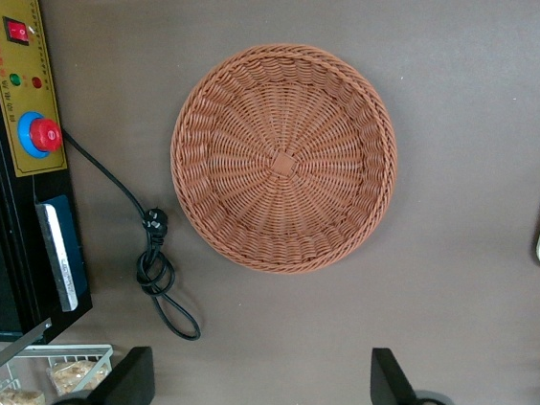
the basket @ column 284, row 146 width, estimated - 0.287 metres
